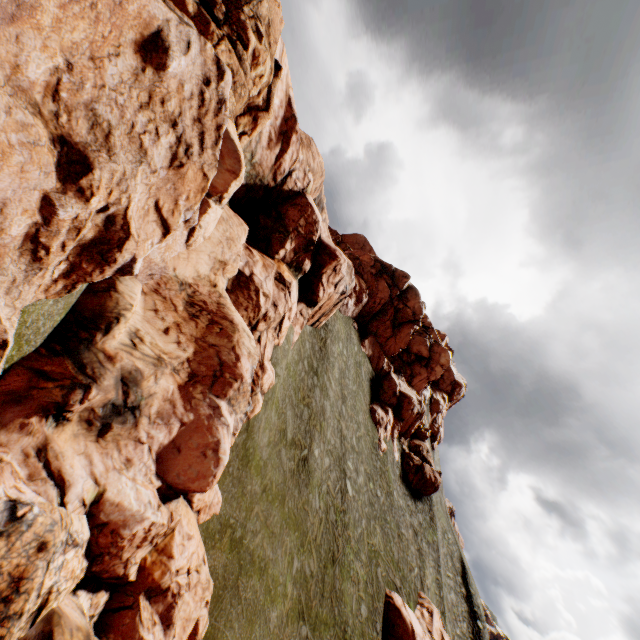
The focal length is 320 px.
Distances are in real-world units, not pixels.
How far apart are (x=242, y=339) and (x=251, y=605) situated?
13227mm

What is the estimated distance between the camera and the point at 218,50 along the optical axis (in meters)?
11.1

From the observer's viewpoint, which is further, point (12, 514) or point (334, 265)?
point (334, 265)

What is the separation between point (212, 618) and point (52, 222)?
52.3ft

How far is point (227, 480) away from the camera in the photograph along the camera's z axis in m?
15.2

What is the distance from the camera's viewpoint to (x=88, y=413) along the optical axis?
25.8 feet

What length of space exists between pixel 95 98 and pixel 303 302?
63.4 ft

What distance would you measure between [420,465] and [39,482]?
1918 inches

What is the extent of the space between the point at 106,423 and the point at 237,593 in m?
11.8

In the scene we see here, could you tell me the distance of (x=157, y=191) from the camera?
7.03 meters

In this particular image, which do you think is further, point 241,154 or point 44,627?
point 241,154

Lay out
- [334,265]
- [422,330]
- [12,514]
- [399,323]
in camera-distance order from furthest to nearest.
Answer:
[422,330], [399,323], [334,265], [12,514]

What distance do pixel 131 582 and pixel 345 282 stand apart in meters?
22.5

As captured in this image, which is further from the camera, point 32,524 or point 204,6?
point 204,6

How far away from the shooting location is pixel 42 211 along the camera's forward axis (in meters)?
5.35

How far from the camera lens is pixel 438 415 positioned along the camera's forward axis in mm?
66500

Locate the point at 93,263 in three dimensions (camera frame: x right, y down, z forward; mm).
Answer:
(-4780, -1192, 6754)

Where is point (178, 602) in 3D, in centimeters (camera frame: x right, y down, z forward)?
(-474, 947, 1073)

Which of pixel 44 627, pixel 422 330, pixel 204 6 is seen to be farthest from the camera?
pixel 422 330

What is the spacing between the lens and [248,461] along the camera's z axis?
16.8 meters

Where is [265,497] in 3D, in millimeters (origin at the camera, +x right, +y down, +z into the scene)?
(-3066, 9984, 18000)

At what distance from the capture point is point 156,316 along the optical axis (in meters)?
10.4

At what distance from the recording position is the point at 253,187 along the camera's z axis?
19906mm
